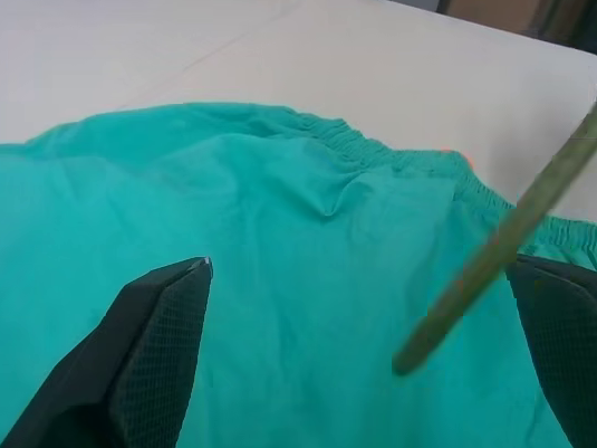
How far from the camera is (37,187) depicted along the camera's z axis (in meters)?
0.207

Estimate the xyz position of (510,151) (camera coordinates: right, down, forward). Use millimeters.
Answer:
(168, -57, 339)

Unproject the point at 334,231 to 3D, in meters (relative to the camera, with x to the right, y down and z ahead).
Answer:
(0.018, 0.004, 0.216)

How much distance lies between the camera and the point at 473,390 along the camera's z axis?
0.520 ft

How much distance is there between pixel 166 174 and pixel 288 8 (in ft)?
1.313

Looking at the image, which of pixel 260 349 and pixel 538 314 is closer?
pixel 538 314

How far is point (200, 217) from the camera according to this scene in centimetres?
20.2

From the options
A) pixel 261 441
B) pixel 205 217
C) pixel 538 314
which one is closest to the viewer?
pixel 538 314

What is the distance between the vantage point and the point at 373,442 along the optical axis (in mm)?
147

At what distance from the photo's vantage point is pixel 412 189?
22.7 cm

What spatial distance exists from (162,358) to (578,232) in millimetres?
246

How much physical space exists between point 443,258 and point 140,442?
0.556 feet

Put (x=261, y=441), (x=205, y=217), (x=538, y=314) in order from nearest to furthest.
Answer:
(x=538, y=314)
(x=261, y=441)
(x=205, y=217)

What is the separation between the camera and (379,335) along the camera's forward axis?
6.78 inches

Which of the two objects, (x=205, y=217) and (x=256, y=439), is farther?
(x=205, y=217)

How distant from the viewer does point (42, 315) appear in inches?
6.83

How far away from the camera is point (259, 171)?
0.230 metres

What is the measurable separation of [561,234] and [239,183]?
0.598ft

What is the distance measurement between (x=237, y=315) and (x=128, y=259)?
52 millimetres

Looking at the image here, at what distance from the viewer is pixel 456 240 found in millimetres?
217

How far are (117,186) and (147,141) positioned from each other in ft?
0.229

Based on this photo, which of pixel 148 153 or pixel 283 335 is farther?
pixel 148 153

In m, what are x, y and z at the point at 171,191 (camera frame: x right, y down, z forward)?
(-0.059, -0.015, 0.207)
